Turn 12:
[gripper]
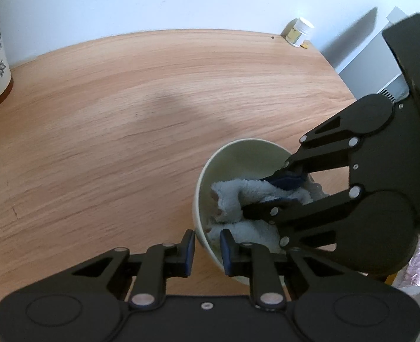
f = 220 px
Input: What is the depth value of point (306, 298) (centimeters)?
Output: 5.4 cm
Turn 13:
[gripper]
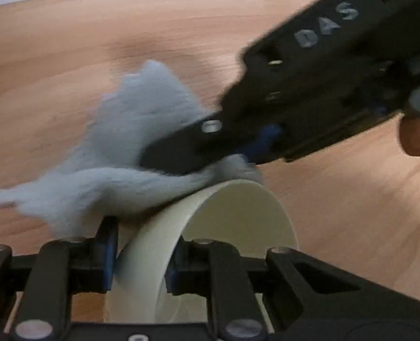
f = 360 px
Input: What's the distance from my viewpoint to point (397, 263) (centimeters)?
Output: 30.1 cm
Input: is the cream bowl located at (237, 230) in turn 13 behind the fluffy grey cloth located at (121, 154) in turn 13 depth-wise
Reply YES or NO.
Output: YES
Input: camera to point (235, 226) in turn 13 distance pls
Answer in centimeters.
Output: 17.5 cm
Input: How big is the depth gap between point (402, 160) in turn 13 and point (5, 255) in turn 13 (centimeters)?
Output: 29.6 cm
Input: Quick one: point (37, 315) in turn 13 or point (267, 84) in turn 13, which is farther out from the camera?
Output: Point (267, 84) in turn 13
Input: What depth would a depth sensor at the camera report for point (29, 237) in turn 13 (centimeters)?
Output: 20.6 cm
